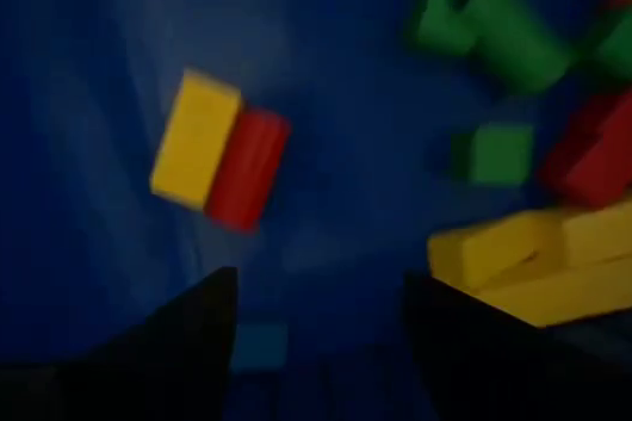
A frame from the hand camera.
If you cropped rows off the top of the photo one at a time, which of the red block seen at (248, 167) or the yellow block seen at (209, 101) would disappear first?
A) the red block
B) the yellow block
B
If someone blew on the yellow block seen at (209, 101) from the side facing the middle of the photo, which way would it drift in the image, left or right?
A) right
B) left
B
Suppose the camera faces due south. Is the long green block seen at (439, 31) on the east or west side of the red block seen at (248, 167)?
A) east
B) west
B
Setting something down next to the long green block seen at (439, 31) but not between the long green block seen at (439, 31) and the yellow block seen at (209, 101), which side of the long green block seen at (439, 31) should it go, left or right?
A) right
B) left
A
